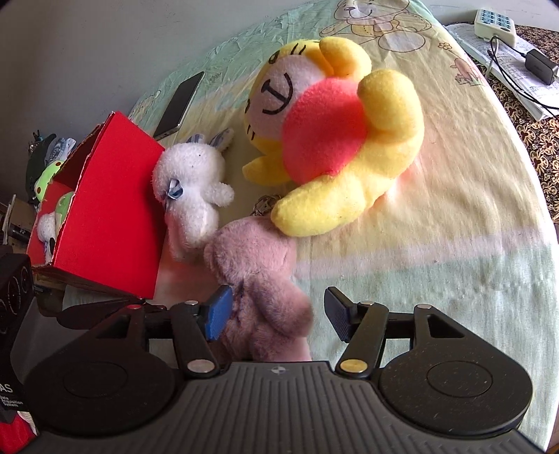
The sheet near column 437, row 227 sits 15.8 centimeters from the camera.
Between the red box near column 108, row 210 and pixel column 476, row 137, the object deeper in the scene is the red box near column 108, row 210.
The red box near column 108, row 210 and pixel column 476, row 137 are 35.1 centimeters apart.
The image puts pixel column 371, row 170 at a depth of 15.0 centimeters.
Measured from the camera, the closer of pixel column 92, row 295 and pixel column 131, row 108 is pixel column 92, row 295.
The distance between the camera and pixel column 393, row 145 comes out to 13.9 centimeters.
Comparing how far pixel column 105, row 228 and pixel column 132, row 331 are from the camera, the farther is pixel column 105, row 228.
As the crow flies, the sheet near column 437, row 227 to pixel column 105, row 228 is 29.2 centimeters.
